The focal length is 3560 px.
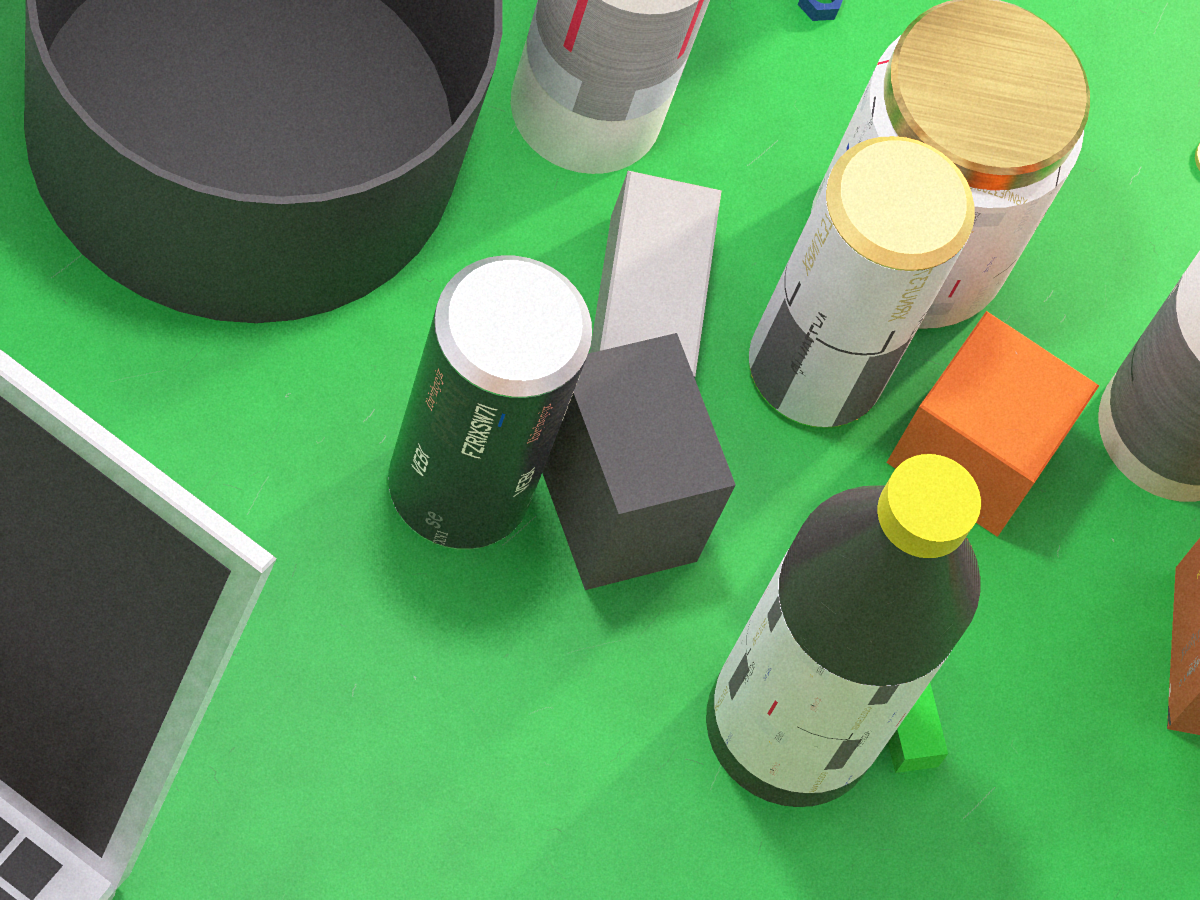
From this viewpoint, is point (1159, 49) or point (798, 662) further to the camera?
point (1159, 49)

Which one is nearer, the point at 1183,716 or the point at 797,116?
the point at 1183,716

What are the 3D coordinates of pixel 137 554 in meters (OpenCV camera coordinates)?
(-0.143, 0.032, 1.096)

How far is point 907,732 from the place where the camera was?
1277 mm

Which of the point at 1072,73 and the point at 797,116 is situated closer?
the point at 1072,73

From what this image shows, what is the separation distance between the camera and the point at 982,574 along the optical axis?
1325mm

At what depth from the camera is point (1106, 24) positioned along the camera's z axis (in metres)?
1.443

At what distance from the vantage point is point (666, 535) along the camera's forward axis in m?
1.269

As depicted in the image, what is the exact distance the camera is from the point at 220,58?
4.453 feet

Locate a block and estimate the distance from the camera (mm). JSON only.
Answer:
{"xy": [656, 264], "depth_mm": 1314}

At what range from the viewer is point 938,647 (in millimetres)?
1152

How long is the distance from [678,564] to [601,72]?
183 mm

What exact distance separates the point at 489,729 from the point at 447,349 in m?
0.159

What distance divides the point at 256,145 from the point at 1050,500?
1.078 feet

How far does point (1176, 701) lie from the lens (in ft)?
4.281

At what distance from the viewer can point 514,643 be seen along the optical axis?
1279 millimetres

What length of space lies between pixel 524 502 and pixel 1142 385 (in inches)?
9.28

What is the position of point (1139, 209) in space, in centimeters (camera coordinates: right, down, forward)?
(21.3, -9.5, 140.7)
